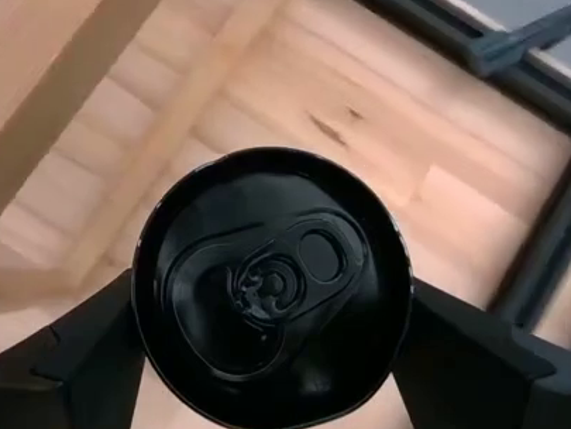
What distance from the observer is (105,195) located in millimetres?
259

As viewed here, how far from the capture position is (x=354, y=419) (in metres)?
0.27

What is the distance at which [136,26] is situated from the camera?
5.33 inches

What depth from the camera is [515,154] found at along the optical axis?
0.30 m

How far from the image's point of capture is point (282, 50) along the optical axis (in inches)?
11.22

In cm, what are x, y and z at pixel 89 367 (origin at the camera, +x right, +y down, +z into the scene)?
(-2.9, 2.2, 6.4)

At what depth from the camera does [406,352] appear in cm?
9.4

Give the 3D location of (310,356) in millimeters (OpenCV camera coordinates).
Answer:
(5, 28, 91)

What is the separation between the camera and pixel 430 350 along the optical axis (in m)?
0.09

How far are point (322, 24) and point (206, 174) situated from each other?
22.9cm

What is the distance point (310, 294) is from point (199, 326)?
0.075ft

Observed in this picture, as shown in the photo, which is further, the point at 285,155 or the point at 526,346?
the point at 285,155

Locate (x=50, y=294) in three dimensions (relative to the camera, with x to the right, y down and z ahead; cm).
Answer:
(-13.3, 4.5, 24.4)

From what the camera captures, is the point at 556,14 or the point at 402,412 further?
the point at 556,14

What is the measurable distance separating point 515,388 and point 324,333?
35mm

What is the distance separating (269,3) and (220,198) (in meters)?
0.23

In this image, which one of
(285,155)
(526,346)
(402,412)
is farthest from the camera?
(402,412)

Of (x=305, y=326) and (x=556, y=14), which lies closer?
(x=305, y=326)

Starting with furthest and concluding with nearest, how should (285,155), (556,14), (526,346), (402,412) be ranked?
(556,14), (402,412), (285,155), (526,346)

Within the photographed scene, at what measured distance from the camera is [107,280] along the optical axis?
0.25m

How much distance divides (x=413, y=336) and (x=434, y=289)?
11 millimetres

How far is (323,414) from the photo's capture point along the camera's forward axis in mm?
89

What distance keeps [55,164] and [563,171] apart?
0.31 meters
